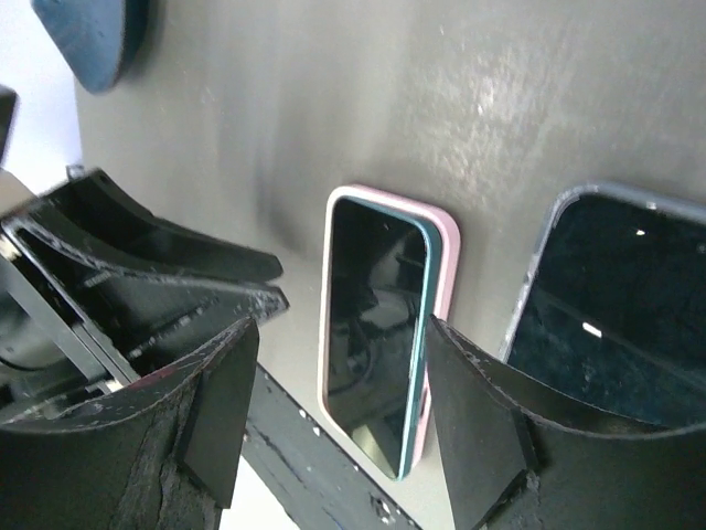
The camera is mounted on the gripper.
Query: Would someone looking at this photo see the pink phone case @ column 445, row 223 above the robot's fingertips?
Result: yep
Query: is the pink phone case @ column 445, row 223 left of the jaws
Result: nope
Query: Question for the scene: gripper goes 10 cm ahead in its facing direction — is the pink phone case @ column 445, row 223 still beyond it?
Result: nope
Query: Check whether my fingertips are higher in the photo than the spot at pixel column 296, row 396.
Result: yep
